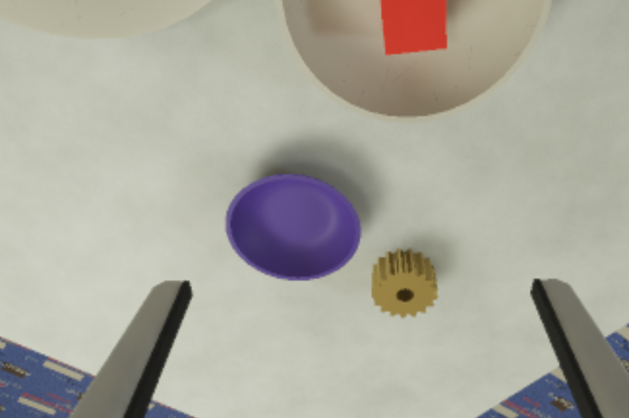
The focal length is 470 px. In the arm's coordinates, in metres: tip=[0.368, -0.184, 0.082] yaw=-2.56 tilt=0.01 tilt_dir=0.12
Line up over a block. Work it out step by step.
Block: pixel (413, 14)
Where the gripper would land: (363, 55)
Gap right in the picture ≈ 0.021 m
Gap up in the picture ≈ 0.025 m
Picture right, in the arm's axes = (cos(yaw), sin(yaw)) = (cos(-2.56), sin(-2.56)) = (-0.836, -0.549)
Picture up, in the arm's axes = (-sin(yaw), cos(yaw)) = (0.549, -0.836)
Move = gap right * picture right + gap up * picture up = 0.021 * (-0.836, -0.549) + 0.025 * (0.549, -0.836) = (-0.004, -0.032) m
New position = tip + move = (0.368, -0.184) + (-0.004, -0.032) = (0.364, -0.216) m
Length of the move = sqrt((-0.004)^2 + (-0.032)^2) = 0.032 m
Already lined up (within 0.02 m)? 0.032 >= 0.02, so no
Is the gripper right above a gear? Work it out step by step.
Gear: pixel (403, 275)
Where the gripper would land: (363, 55)
Gap right in the picture ≈ 0.024 m
Gap up in the picture ≈ -0.132 m
Picture right, in the arm's axes = (cos(yaw), sin(yaw)) = (cos(-2.56), sin(-2.56)) = (-0.836, -0.549)
Picture up, in the arm's axes = (-sin(yaw), cos(yaw)) = (0.549, -0.836)
Move = gap right * picture right + gap up * picture up = 0.024 * (-0.836, -0.549) + (-0.132) * (0.549, -0.836) = (-0.093, 0.097) m
New position = tip + move = (0.368, -0.184) + (-0.093, 0.097) = (0.275, -0.087) m
Length of the move = sqrt((-0.093)^2 + 0.097^2) = 0.134 m
Lined up (within 0.02 m)? 0.134 >= 0.02, so no
